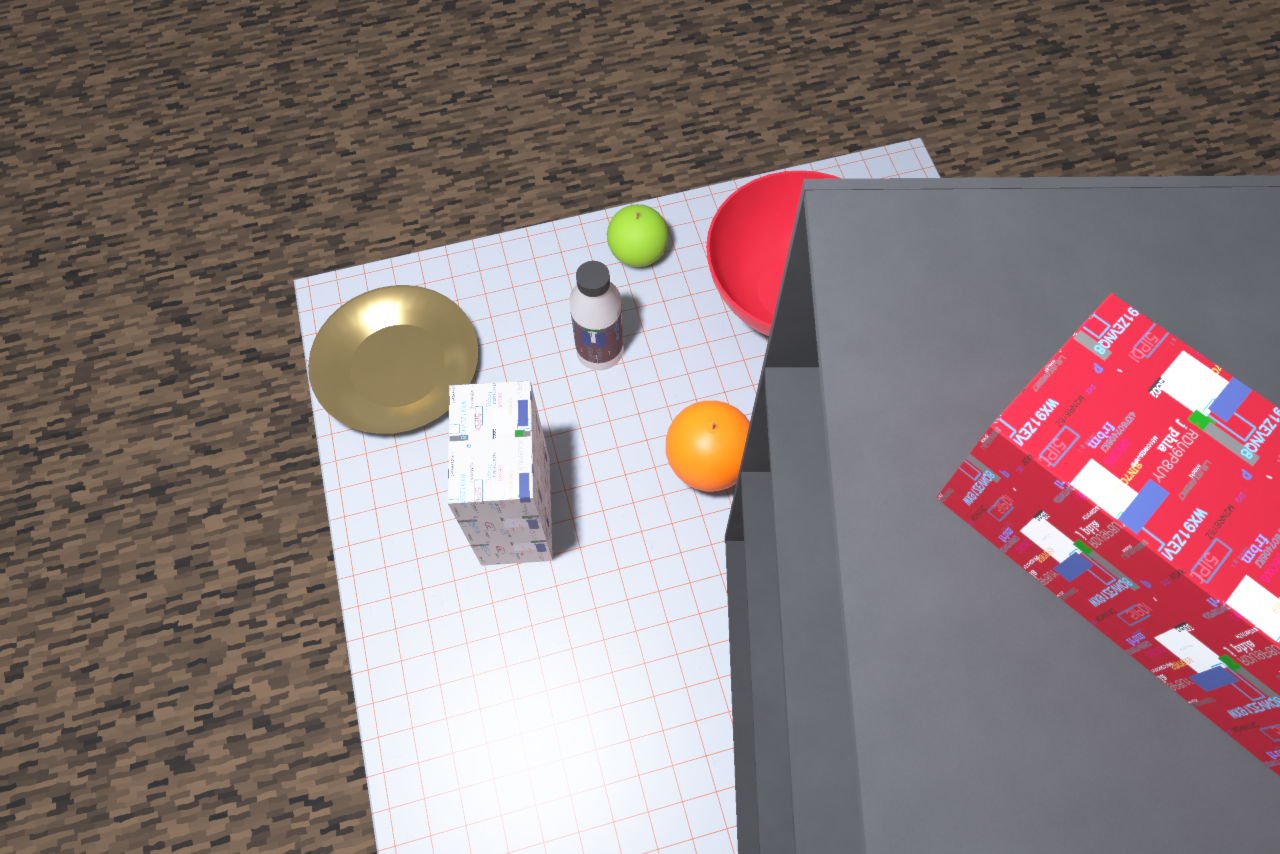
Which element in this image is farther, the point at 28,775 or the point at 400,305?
the point at 28,775

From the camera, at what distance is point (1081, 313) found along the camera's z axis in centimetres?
40.6

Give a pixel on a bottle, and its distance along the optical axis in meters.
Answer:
(596,317), 0.882 meters

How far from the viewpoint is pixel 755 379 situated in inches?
37.99

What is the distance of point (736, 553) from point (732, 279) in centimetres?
28.7

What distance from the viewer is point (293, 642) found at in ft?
4.881

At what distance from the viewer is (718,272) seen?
969 mm

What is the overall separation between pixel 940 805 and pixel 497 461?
48.5 cm

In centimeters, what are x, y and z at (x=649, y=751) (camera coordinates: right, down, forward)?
(0.8, 27.3, 81.8)

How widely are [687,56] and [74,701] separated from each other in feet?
5.216

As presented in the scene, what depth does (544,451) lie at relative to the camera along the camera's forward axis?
87.6cm

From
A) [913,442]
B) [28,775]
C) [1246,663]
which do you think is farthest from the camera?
[28,775]

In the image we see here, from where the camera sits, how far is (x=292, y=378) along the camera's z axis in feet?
5.509

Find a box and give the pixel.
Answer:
(499, 472)

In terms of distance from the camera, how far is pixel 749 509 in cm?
72.5

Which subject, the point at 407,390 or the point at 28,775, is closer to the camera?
the point at 407,390

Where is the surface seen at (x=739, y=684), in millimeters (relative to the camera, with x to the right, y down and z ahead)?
(85, 221, 835)

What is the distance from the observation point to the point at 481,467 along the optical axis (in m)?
0.750

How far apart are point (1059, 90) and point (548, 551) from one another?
1.614 metres
